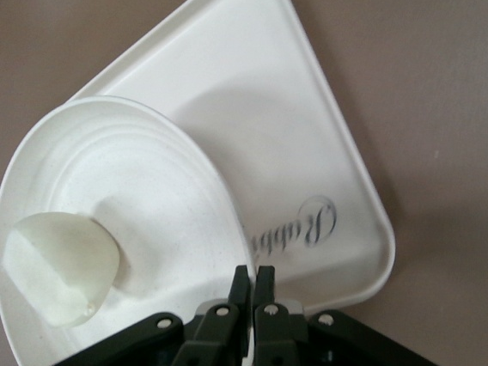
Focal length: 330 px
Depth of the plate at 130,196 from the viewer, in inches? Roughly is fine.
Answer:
around 8 in
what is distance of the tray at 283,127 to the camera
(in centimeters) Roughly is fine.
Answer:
around 21 cm
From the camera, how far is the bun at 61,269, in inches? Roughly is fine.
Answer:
around 7 in
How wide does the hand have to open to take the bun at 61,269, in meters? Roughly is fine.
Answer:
around 0.07 m
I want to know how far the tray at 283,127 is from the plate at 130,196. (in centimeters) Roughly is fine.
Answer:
around 10 cm
